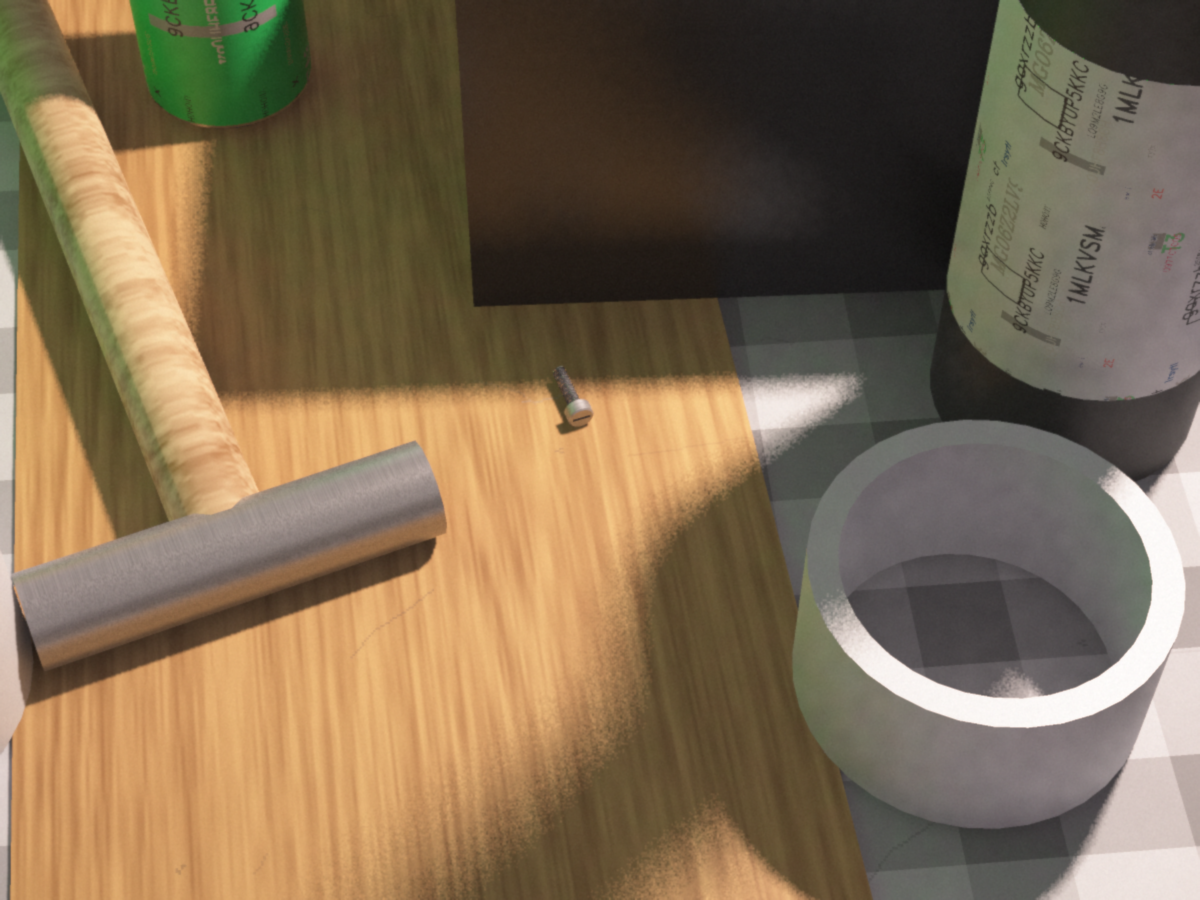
Comparing how far the hammer at (172, 408) and the point at (1191, 126) are from the camera, the nearer is the point at (1191, 126).
Comparing how far the bolt at (576, 405) and the point at (1144, 225) are from the camera, the nearer is the point at (1144, 225).
Comparing how far the point at (954, 187) and the point at (998, 35) are from the camera, the nearer is the point at (998, 35).
Comparing how far the point at (878, 217) and the point at (701, 895) are from the camera, the nearer is the point at (701, 895).
Measured from the camera, the point at (767, 733) is 55.3 cm away.
